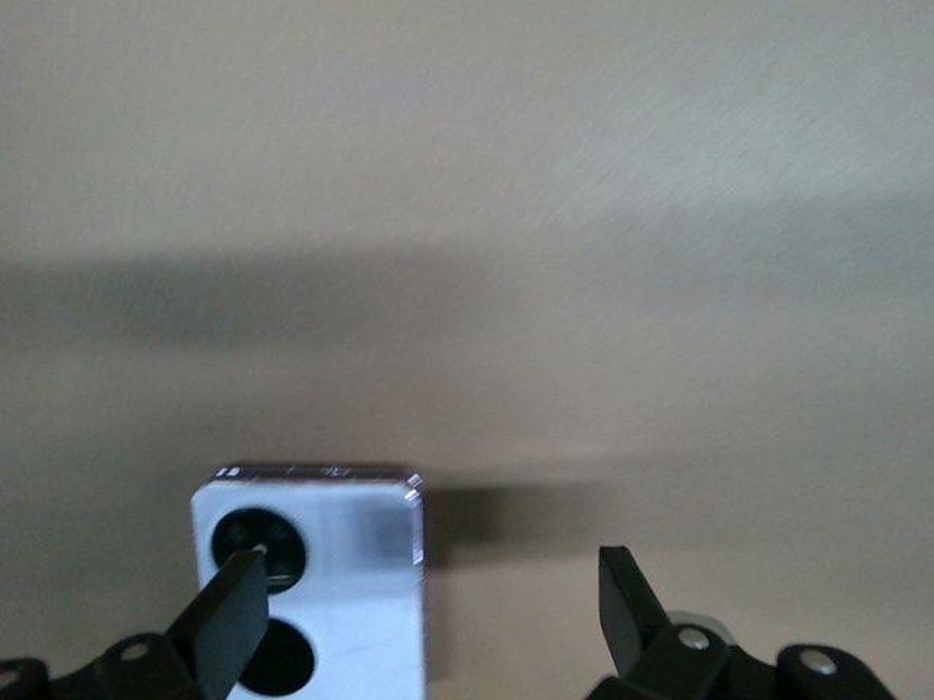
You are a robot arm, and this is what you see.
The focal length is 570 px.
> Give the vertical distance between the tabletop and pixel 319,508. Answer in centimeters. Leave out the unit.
1.6
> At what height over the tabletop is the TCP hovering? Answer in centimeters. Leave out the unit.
3.2
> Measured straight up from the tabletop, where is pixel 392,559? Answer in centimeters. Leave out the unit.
1.6
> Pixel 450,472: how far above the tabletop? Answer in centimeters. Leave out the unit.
0.0
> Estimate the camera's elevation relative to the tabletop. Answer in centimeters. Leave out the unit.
18.1
